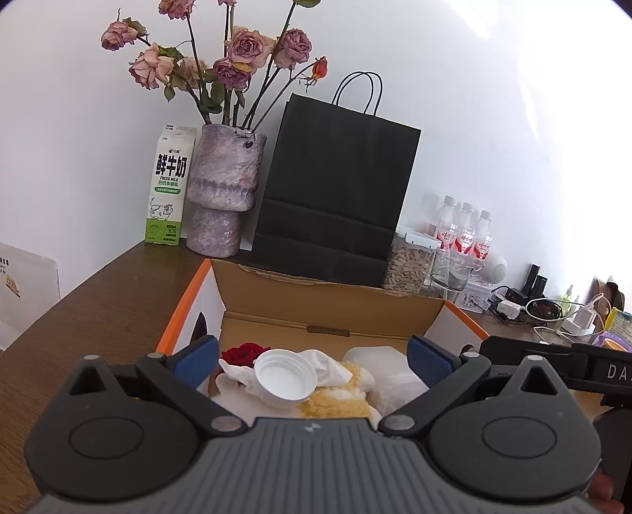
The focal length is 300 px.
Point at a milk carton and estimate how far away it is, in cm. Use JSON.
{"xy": [174, 150], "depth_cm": 47.3}
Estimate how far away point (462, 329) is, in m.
0.343
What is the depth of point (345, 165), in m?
0.506
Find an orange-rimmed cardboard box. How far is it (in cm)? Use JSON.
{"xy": [244, 304], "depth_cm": 34.8}
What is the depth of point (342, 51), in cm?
52.1
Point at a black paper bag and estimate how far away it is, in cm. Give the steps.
Pixel: (336, 184)
Opposite edges: (267, 177), (399, 211)
Apparent span = sqrt((399 - 267)**2 + (211 - 177)**2) = 136 px
Physical span ~ 24.8 cm
Depth = focal length * physical span / apparent span = 300 * 24.8 / 136 = 54.7 cm
